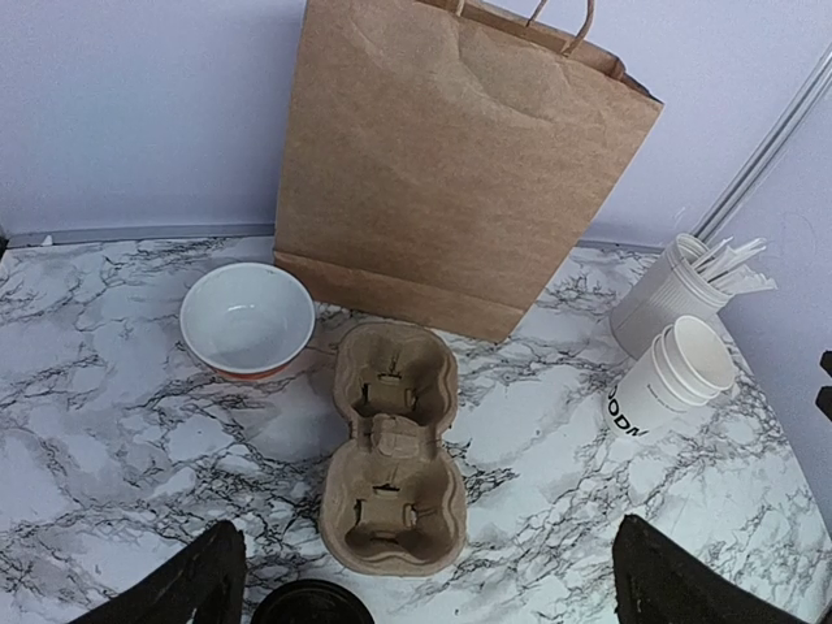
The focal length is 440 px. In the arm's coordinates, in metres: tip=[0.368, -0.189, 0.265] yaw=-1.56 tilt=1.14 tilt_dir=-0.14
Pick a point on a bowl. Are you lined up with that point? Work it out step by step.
Bowl: at (247, 319)
Going straight down, the gripper lands at: (330, 593)
Gap right in the picture ~ -0.100 m
Gap up in the picture ~ 0.229 m
Picture right, in the arm's axes = (cos(yaw), sin(yaw)) = (cos(-1.56), sin(-1.56)) = (0.011, -1.000)
Picture up, in the arm's axes = (-sin(yaw), cos(yaw)) = (1.000, 0.011)
Move = gap right * picture right + gap up * picture up = -0.100 * (0.011, -1.000) + 0.229 * (1.000, 0.011) = (0.228, 0.103) m
Target = tip + move = (0.368, -0.189) + (0.228, 0.103) = (0.596, -0.086) m
Distance to move = sqrt(0.228**2 + 0.103**2) = 0.250 m
Lined up (within 0.02 m)? 0.250 >= 0.02, so no
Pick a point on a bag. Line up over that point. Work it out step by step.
Bag: at (442, 170)
Going straight down, the gripper lands at: (330, 593)
Gap right in the picture ~ 0.034 m
Gap up in the picture ~ 0.268 m
Picture right, in the arm's axes = (cos(yaw), sin(yaw)) = (cos(-1.56), sin(-1.56)) = (0.011, -1.000)
Picture up, in the arm's axes = (-sin(yaw), cos(yaw)) = (1.000, 0.011)
Move = gap right * picture right + gap up * picture up = 0.034 * (0.011, -1.000) + 0.268 * (1.000, 0.011) = (0.268, -0.031) m
Target = tip + move = (0.368, -0.189) + (0.268, -0.031) = (0.636, -0.220) m
Distance to move = sqrt(0.268**2 + (-0.031)**2) = 0.270 m
Lined up before moving (within 0.02 m)? 0.270 >= 0.02, so no
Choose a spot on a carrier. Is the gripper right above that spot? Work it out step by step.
Carrier: at (390, 455)
Going straight down, the gripper lands at: (330, 593)
Gap right in the picture ~ 0.036 m
Gap up in the picture ~ 0.106 m
Picture right, in the arm's axes = (cos(yaw), sin(yaw)) = (cos(-1.56), sin(-1.56)) = (0.011, -1.000)
Picture up, in the arm's axes = (-sin(yaw), cos(yaw)) = (1.000, 0.011)
Move = gap right * picture right + gap up * picture up = 0.036 * (0.011, -1.000) + 0.106 * (1.000, 0.011) = (0.106, -0.035) m
Target = tip + move = (0.368, -0.189) + (0.106, -0.035) = (0.474, -0.224) m
Distance to move = sqrt(0.106**2 + (-0.035)**2) = 0.112 m
Lined up (within 0.02 m)? 0.112 >= 0.02, so no
